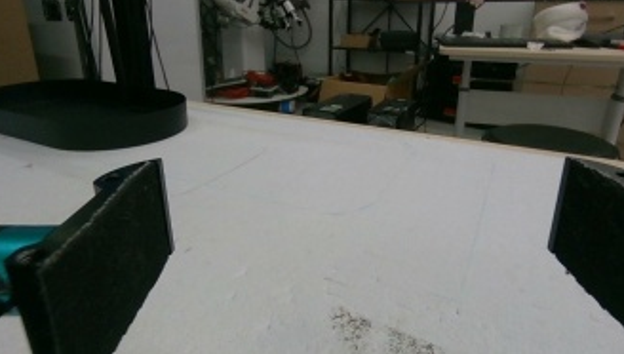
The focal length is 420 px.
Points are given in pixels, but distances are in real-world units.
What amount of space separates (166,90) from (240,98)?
88.74 inches

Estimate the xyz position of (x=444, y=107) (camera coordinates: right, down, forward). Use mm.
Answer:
(836, -440, 2590)

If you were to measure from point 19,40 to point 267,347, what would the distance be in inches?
71.90

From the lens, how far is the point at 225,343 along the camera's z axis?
176 millimetres

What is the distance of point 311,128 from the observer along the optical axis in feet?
1.53

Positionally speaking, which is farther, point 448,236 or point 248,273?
point 448,236

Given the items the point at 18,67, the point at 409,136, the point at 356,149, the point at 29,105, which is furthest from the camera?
the point at 18,67

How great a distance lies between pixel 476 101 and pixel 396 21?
1.69 meters

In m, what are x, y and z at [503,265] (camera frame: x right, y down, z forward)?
(0.103, 0.048, 0.224)

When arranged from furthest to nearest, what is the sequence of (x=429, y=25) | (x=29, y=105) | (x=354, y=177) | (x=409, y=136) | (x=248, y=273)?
(x=429, y=25)
(x=29, y=105)
(x=409, y=136)
(x=354, y=177)
(x=248, y=273)

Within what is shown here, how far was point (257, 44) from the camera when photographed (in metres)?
2.76

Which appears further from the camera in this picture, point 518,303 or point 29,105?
point 29,105

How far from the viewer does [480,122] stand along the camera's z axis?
1.70 meters

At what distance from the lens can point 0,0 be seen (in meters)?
1.45

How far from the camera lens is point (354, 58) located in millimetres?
3169

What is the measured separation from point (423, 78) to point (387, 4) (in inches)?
30.10

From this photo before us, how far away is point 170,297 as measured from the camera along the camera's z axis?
0.665 feet

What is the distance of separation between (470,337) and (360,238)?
89mm

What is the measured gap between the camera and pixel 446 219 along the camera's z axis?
0.890 ft

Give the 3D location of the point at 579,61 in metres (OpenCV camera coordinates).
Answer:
(0.789, -0.340, 1.192)

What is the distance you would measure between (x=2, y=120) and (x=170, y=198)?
273 millimetres

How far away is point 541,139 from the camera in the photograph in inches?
40.44

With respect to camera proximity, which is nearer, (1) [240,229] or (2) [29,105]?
(1) [240,229]
